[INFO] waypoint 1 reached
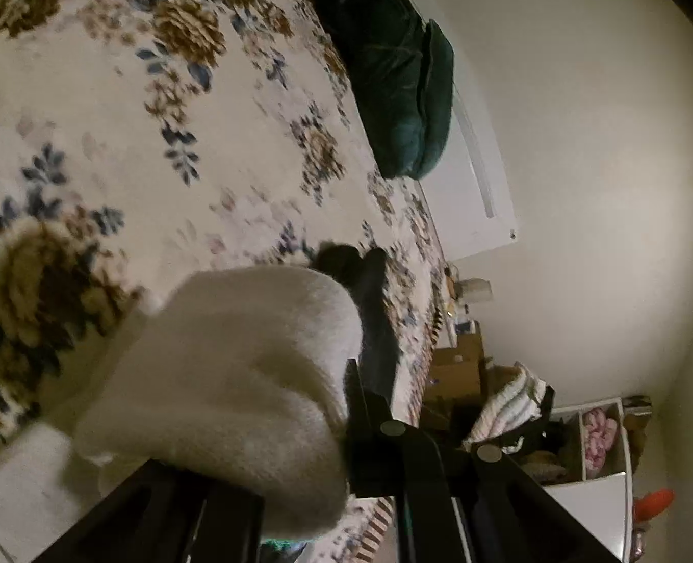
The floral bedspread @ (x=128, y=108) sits 0.24 m from the camera.
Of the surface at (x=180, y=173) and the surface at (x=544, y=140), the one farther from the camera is the surface at (x=544, y=140).
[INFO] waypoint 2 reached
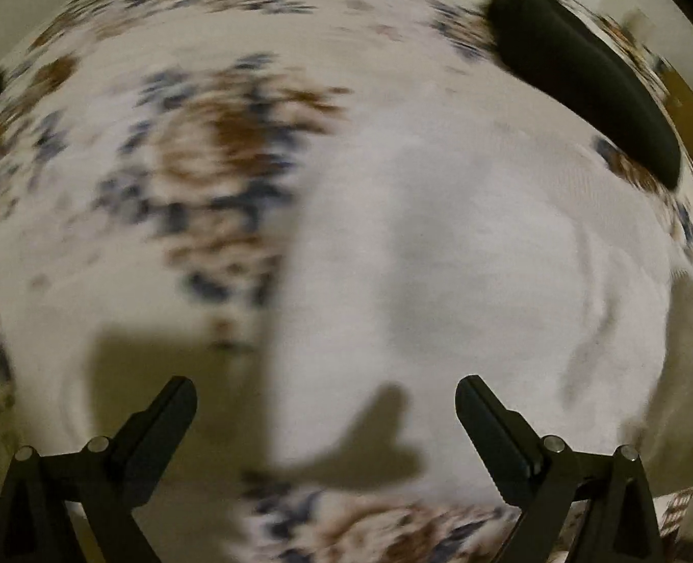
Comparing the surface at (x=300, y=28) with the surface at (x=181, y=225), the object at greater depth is the surface at (x=300, y=28).
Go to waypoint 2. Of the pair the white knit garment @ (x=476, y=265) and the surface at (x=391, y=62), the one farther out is the surface at (x=391, y=62).
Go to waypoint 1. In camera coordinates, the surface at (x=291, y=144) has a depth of 0.52 m.
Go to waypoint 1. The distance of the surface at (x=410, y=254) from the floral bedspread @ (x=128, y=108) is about 0.96 m.
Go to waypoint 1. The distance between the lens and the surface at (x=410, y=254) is 1.08 m.
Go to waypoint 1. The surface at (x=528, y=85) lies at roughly 1.10 m from the camera.
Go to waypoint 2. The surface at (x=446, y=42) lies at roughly 0.24 m from the camera.
